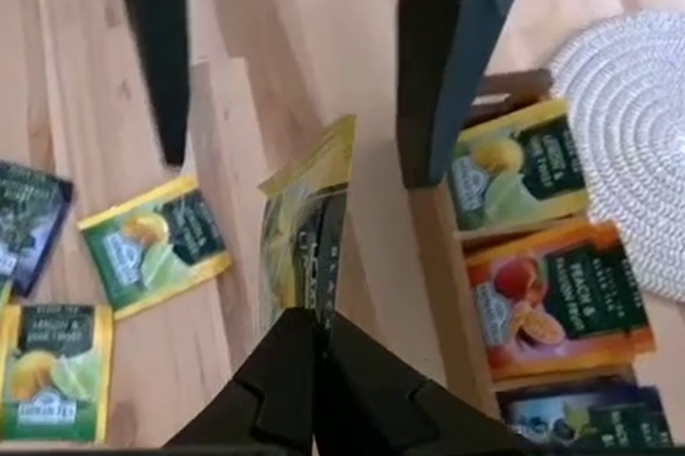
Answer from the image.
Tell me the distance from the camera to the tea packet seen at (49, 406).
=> about 0.311 m
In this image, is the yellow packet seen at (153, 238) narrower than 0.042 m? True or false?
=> false
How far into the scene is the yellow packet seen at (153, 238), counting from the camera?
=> about 0.339 m
